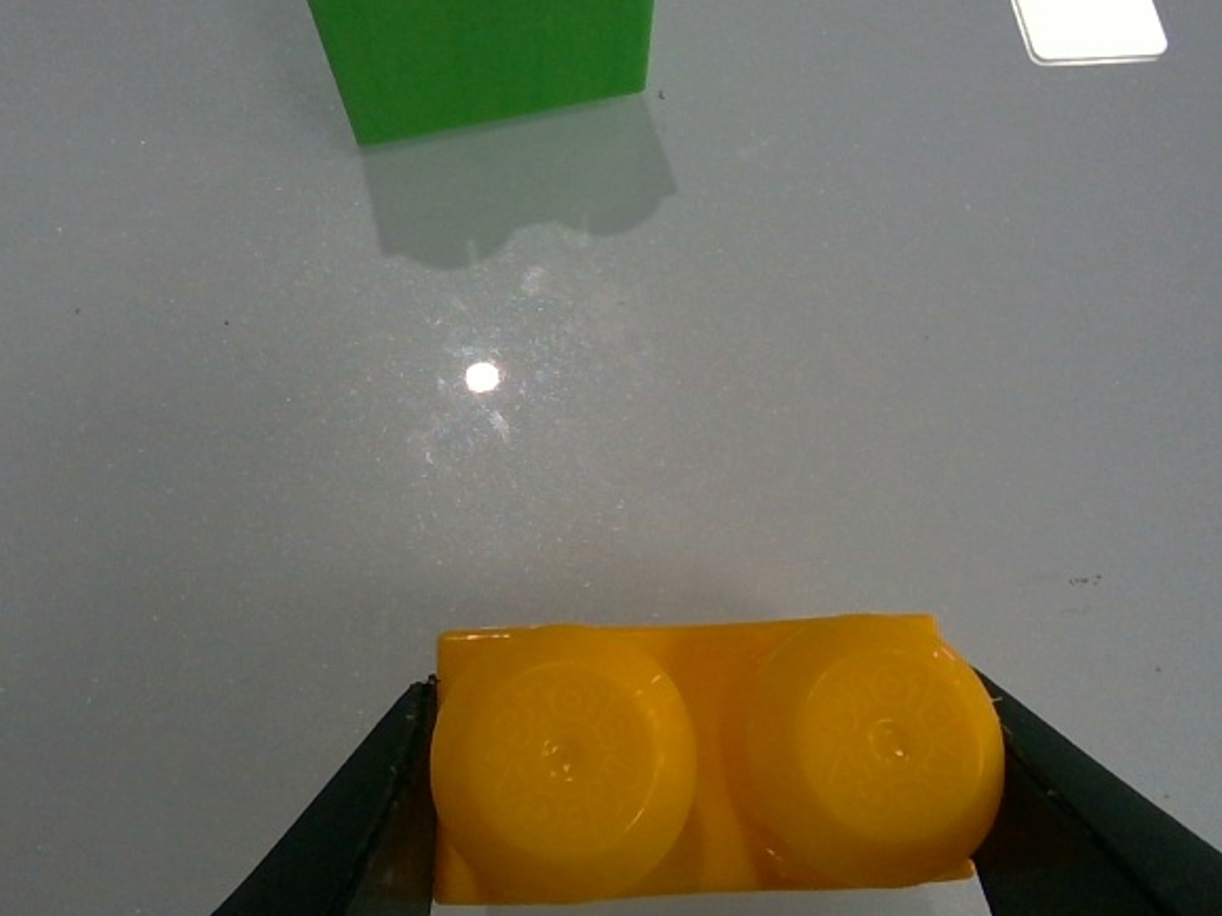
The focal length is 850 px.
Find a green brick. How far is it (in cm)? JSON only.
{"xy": [429, 53], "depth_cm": 16.7}
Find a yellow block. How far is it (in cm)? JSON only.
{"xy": [805, 754], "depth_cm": 8.0}
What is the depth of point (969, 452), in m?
0.17
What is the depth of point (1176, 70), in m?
0.20
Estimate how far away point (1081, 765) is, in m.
0.08
